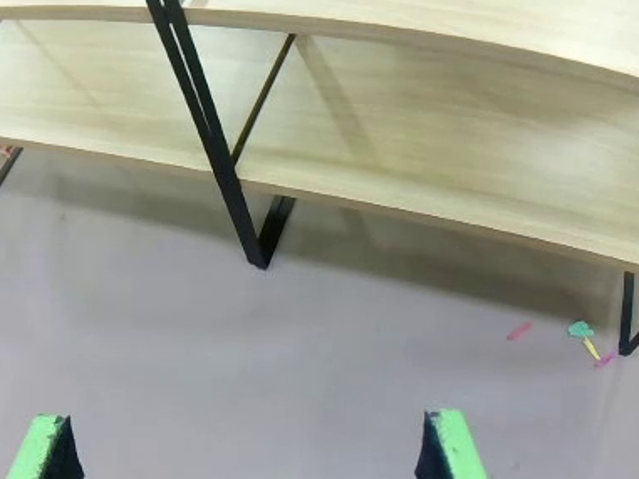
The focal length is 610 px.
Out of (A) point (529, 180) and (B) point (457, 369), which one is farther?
(B) point (457, 369)

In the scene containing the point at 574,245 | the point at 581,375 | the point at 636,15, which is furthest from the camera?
the point at 581,375

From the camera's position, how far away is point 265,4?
0.346 meters

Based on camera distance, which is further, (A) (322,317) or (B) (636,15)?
(A) (322,317)

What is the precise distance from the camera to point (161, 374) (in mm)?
594

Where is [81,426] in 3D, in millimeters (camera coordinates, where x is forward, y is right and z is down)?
(571, -244, 194)

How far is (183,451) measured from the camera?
551 mm

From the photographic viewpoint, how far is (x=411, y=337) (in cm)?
59.2

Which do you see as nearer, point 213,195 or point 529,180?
point 529,180

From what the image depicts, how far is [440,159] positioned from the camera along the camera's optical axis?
1.641ft

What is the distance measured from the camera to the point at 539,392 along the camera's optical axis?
21.68 inches

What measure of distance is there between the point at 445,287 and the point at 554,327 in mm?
122

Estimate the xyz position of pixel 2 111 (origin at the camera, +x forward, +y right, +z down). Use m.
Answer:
(0.594, -0.346, -0.147)

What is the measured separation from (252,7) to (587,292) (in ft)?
1.487

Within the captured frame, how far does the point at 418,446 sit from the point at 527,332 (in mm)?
160

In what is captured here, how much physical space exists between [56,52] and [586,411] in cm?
69.1

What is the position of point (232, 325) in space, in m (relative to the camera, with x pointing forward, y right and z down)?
(0.616, -0.089, 0.089)

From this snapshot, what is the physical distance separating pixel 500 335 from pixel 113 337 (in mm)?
406

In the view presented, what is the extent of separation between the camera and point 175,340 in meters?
0.612

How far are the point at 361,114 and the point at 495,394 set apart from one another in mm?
291

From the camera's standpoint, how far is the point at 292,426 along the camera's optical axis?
1.829 ft

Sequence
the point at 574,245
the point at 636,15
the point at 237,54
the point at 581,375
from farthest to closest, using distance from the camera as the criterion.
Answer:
the point at 237,54 → the point at 581,375 → the point at 574,245 → the point at 636,15

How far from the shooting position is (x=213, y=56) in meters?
0.601
